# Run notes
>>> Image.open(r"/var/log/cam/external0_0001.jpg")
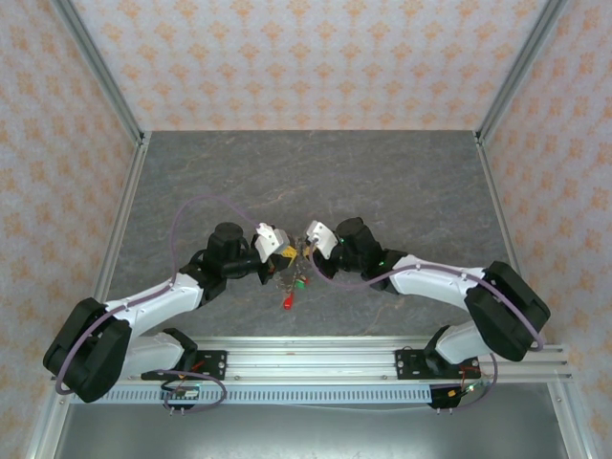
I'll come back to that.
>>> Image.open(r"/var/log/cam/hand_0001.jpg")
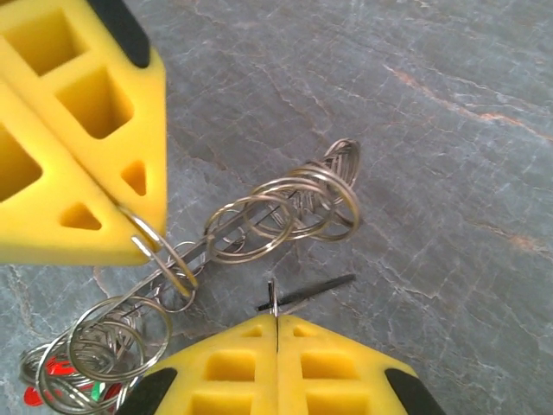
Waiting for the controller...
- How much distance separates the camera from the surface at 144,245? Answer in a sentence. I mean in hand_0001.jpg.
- The surface at 144,245 is at a depth of 6.5 cm.
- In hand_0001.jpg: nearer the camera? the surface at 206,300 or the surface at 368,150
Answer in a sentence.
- Comparing the surface at 206,300 and the surface at 368,150, the smaller distance from the camera belongs to the surface at 206,300.
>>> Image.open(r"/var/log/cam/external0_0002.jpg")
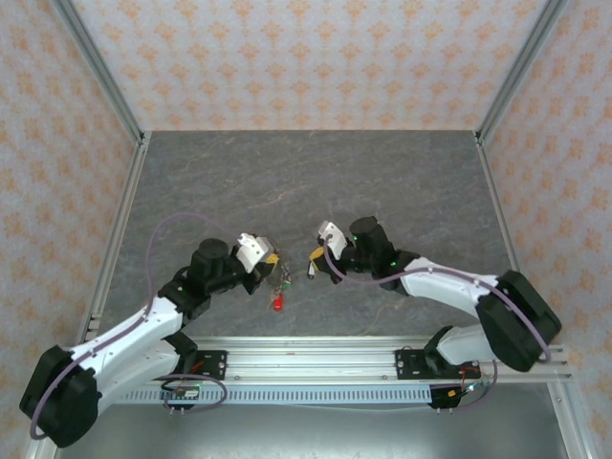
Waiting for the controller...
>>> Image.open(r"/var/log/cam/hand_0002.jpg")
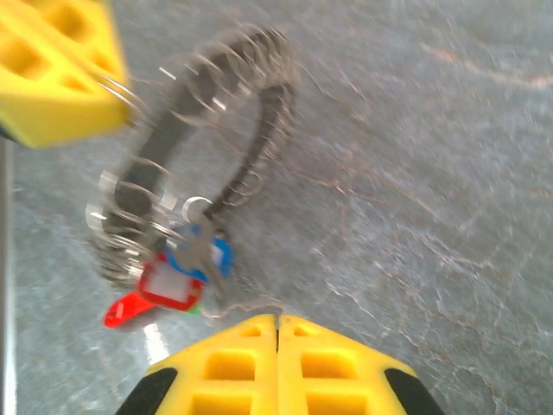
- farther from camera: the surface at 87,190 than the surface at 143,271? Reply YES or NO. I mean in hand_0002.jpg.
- YES.
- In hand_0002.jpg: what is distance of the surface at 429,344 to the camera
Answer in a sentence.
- The camera's distance to the surface at 429,344 comes out to 17.9 cm.
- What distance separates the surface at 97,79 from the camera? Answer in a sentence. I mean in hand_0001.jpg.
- Seen from the camera, the surface at 97,79 lies at a depth of 6.2 cm.
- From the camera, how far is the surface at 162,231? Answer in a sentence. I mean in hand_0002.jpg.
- The camera sees the surface at 162,231 at a depth of 13.5 cm.
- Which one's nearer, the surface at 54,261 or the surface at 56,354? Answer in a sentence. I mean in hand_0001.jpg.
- Between the surface at 54,261 and the surface at 56,354, the one that comes first in depth is the surface at 54,261.
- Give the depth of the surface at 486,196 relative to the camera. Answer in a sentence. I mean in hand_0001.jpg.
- The camera sees the surface at 486,196 at a depth of 23.5 cm.
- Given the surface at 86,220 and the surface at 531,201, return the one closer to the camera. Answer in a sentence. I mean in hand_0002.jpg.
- Checking the surface at 86,220 against the surface at 531,201, the one with less depth is the surface at 531,201.
